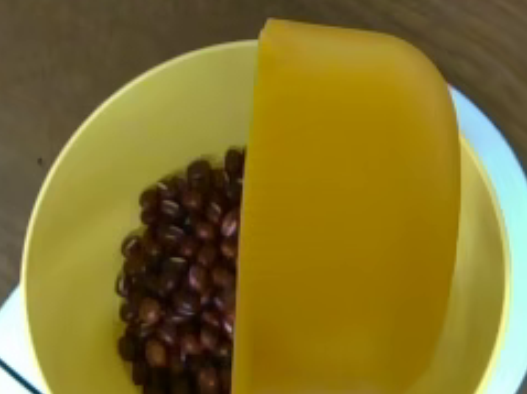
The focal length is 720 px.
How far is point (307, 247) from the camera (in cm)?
10.0
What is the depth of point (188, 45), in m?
0.28
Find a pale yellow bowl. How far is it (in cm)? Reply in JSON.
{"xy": [173, 119], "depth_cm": 20.2}
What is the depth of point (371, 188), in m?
0.10
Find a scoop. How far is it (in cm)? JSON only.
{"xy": [349, 230], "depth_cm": 10.1}
